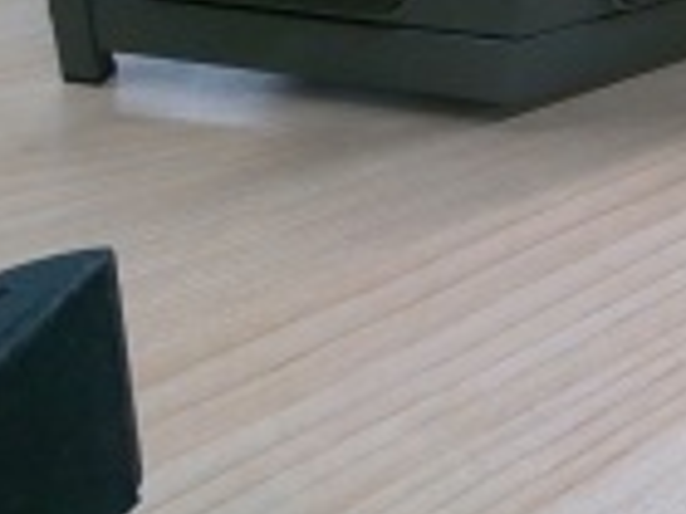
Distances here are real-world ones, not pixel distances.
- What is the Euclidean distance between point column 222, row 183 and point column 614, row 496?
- 14.9 cm
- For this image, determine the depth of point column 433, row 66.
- 32.5 cm
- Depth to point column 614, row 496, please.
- 20.9 cm
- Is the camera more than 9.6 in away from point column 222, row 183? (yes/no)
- yes
